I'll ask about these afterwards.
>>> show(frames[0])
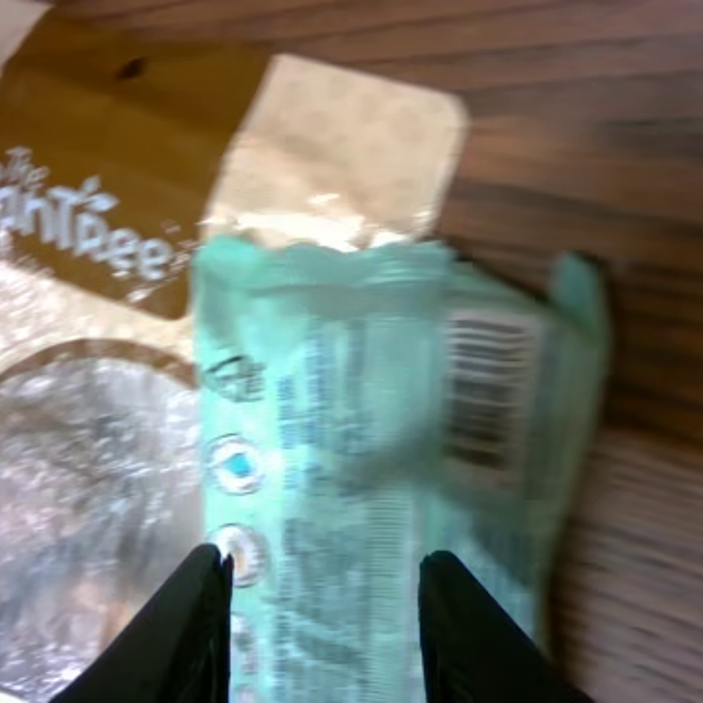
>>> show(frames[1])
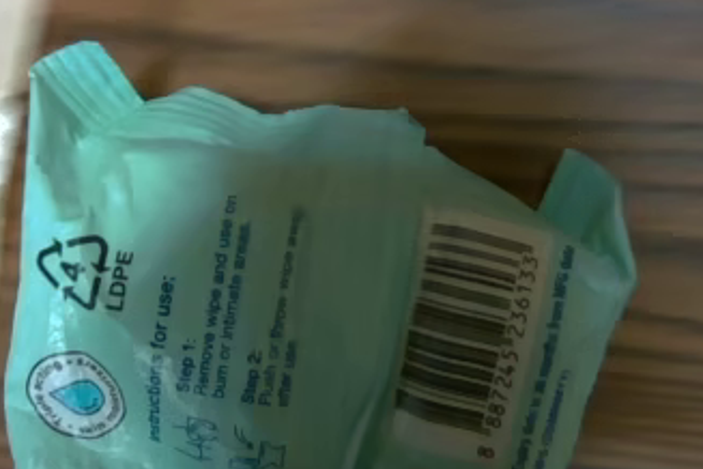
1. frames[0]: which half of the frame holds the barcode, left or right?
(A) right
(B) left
(A) right
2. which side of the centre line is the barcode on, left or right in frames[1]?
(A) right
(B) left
(A) right
